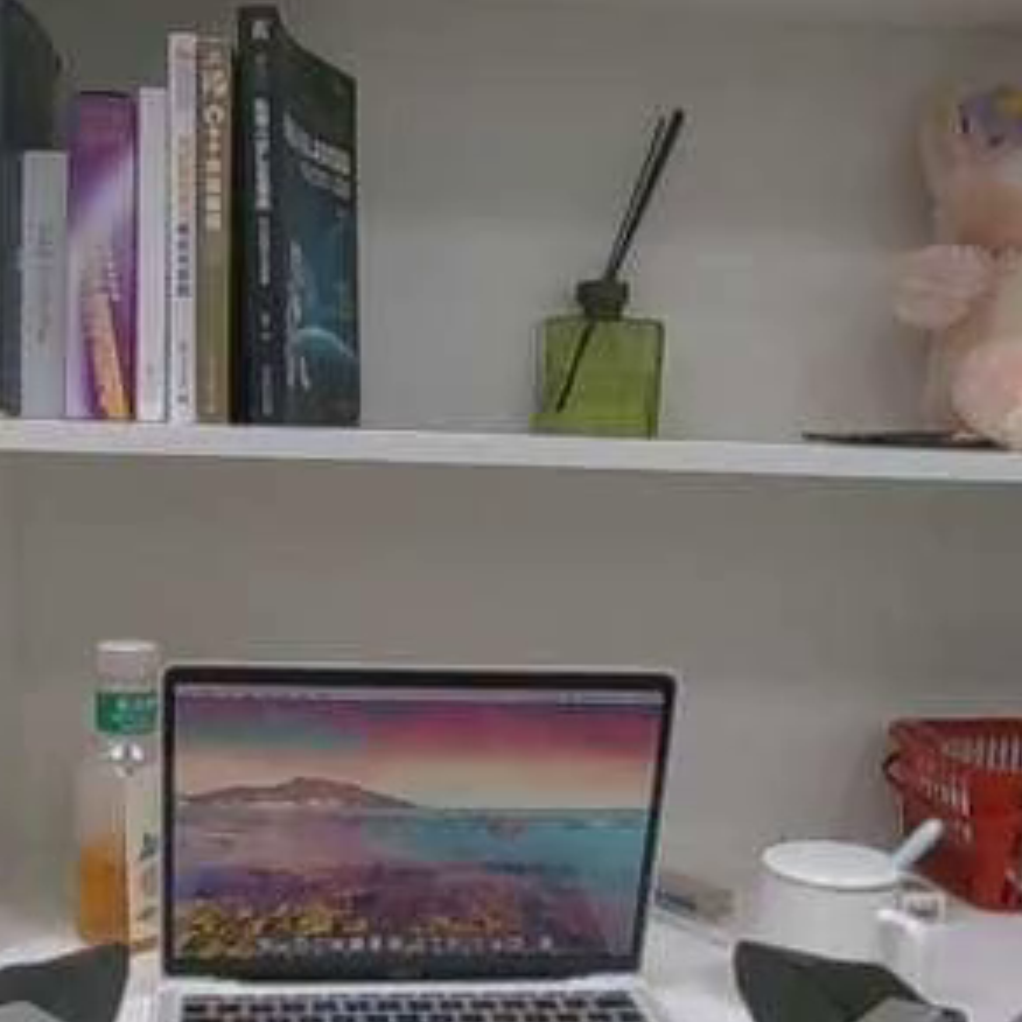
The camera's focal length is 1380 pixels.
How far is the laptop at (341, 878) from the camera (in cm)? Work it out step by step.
Physical size ≈ 29.5 cm
Opposite edges: (166, 878), (652, 878)
Size in the image = 652 - 166 = 486 px
Depth = focal length · physical size / size in the image = 1380 · 29.5 / 486 = 83.8 cm
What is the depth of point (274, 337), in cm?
87.9
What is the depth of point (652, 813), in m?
0.83
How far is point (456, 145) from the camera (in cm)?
104.8
